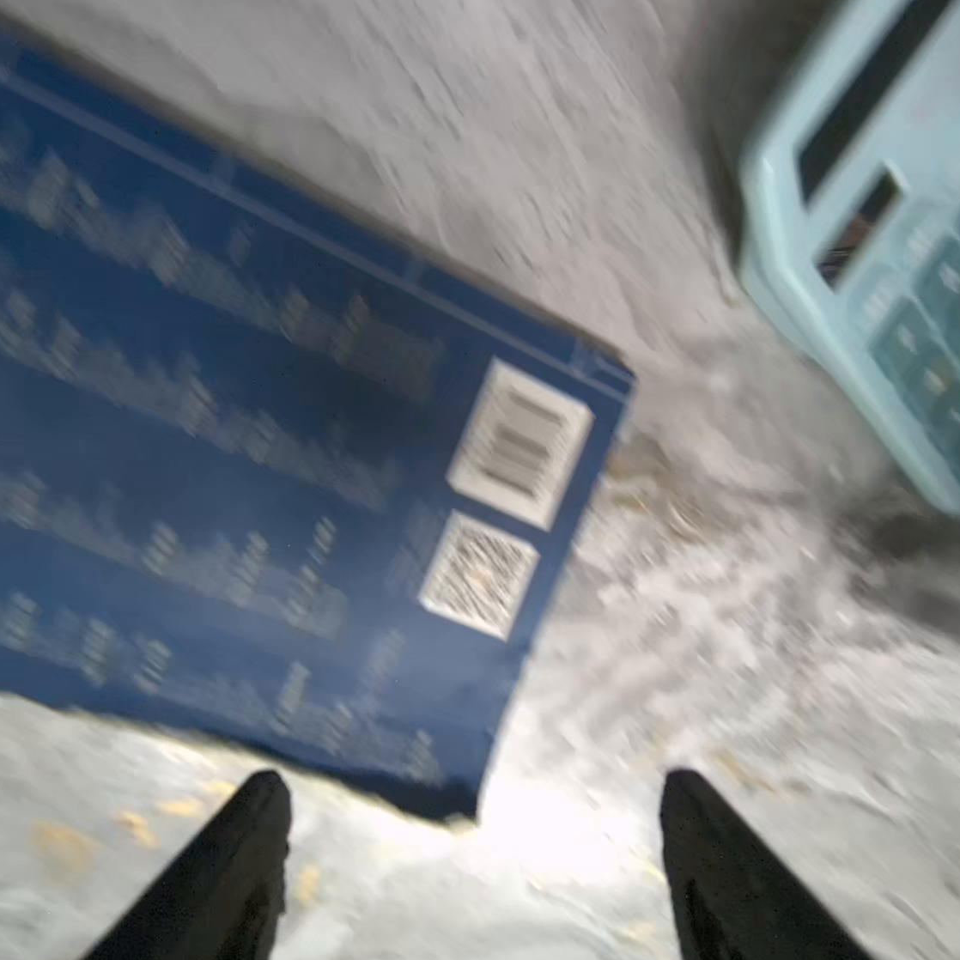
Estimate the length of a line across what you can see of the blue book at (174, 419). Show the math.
Physical span ~ 13.5 cm
Endpoints: (65, 707), (267, 176)
Span in pixels = sqrt((267 - 65)**2 + (707 - 176)**2) = 568 px
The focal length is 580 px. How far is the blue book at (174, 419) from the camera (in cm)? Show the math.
Distance from the camera = focal length * physical span / span in pixels = 580 * 13.5 / 568 = 13.8 cm
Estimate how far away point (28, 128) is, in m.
0.131
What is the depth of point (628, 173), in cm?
16.3
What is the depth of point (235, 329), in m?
0.145
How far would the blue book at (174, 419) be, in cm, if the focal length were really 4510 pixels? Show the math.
Distance from the camera = focal length * physical span / span in pixels = 4510 * 13.5 / 568 = 107.2 cm
